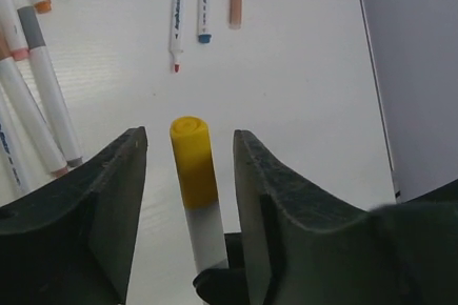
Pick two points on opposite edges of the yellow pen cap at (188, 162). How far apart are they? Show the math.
Real span ≈ 1.1 cm
Endpoints: (176, 165), (211, 159)
Apparent span = √((211 − 176)² + (165 − 159)²) = 36 px
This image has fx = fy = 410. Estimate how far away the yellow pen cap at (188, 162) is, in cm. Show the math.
Depth = focal length × real span / apparent span = 410 × 1.1 / 36 = 12.5 cm
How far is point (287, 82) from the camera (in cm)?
50.5
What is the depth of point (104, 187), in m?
0.091
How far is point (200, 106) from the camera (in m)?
0.403
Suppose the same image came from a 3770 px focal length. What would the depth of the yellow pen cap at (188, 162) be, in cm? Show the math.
Depth = focal length × real span / apparent span = 3770 × 1.1 / 36 = 115.2 cm
